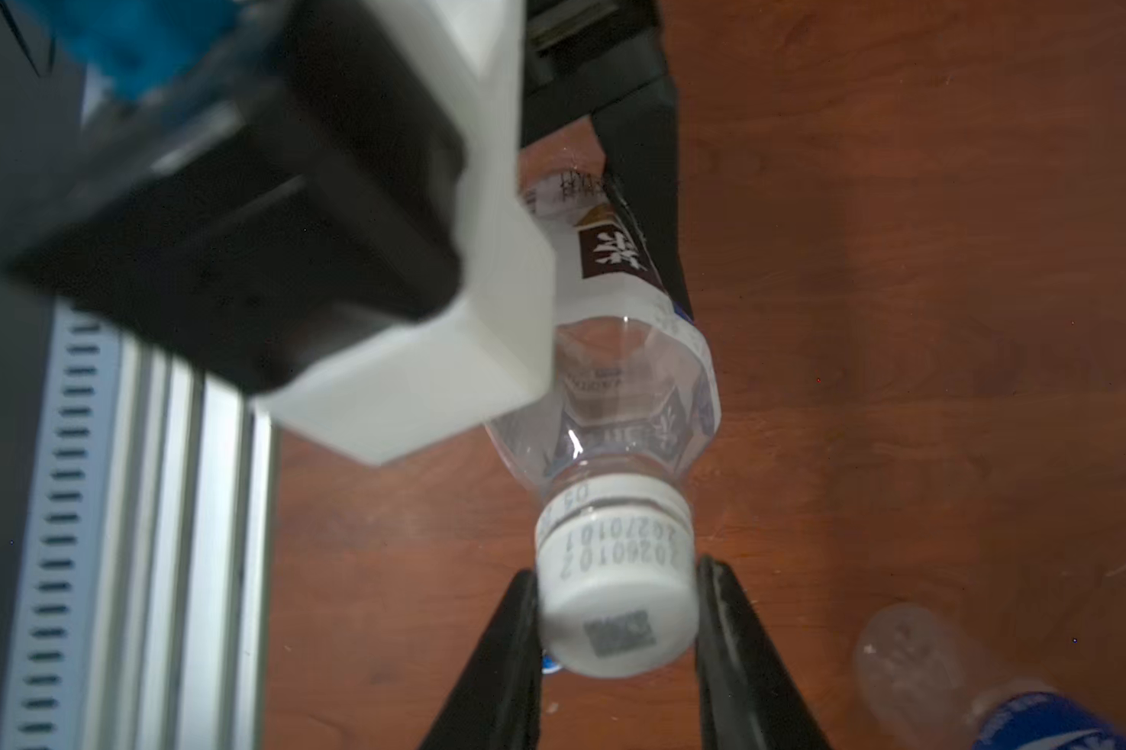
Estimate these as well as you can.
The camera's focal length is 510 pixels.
The span of the white cap from edge to edge is 2.6cm.
Measured point to point, the white cap seen at (x=616, y=537) and the squarish bottle seen at (x=606, y=442) are 1.8cm apart.
